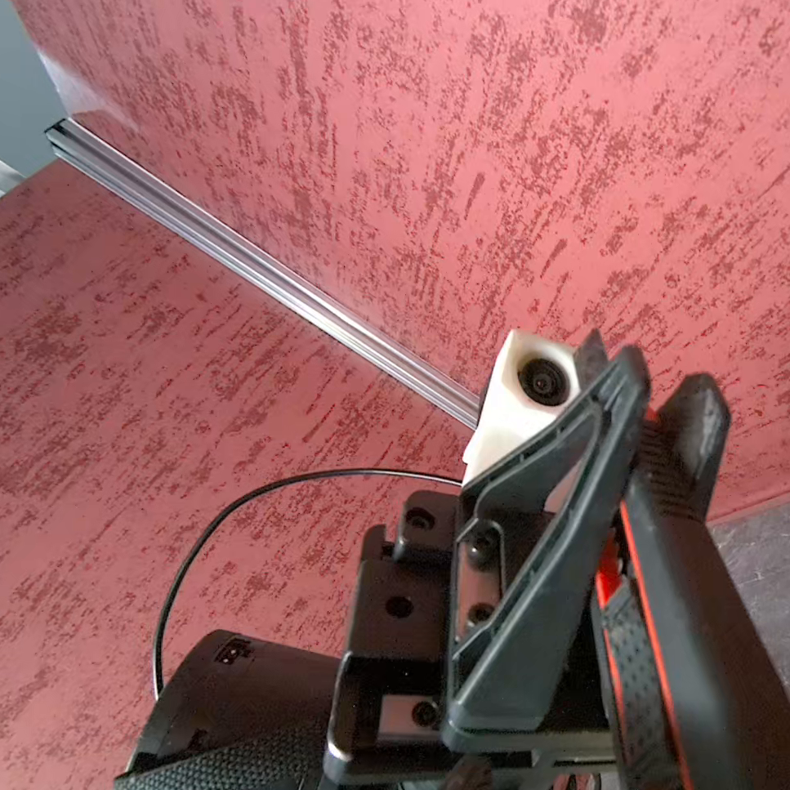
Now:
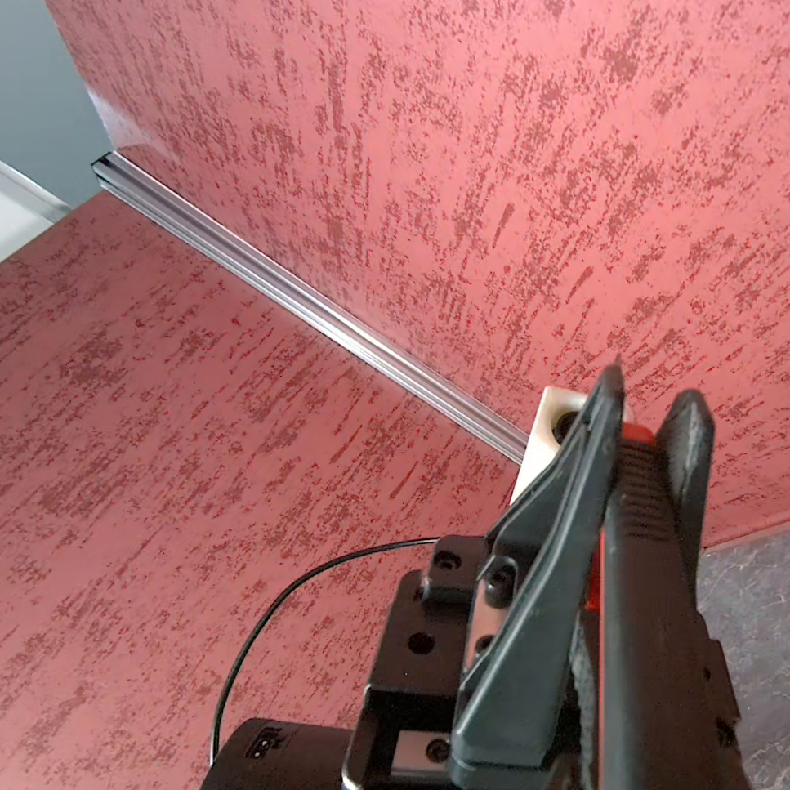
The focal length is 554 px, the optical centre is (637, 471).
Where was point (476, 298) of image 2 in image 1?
[449, 273]
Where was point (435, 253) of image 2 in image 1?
[406, 226]
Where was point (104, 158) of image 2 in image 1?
[59, 124]
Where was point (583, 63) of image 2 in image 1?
[551, 23]
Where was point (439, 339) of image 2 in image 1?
[412, 316]
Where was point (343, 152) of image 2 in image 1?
[308, 118]
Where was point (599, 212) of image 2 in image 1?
[571, 181]
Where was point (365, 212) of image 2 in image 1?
[333, 182]
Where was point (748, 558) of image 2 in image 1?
[727, 537]
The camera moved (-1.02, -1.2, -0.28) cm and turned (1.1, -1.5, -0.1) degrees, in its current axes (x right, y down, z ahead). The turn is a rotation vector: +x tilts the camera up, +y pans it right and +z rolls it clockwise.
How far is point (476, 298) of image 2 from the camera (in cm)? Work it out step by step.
Same point in image 1: (449, 273)
Lens distortion: small, but non-square pixels can throw off triangulation
Estimated depth ≈ 63.7 cm
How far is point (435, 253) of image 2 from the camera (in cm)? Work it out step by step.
Same point in image 1: (406, 226)
Lens distortion: small, but non-square pixels can throw off triangulation
Estimated depth ≈ 60.2 cm
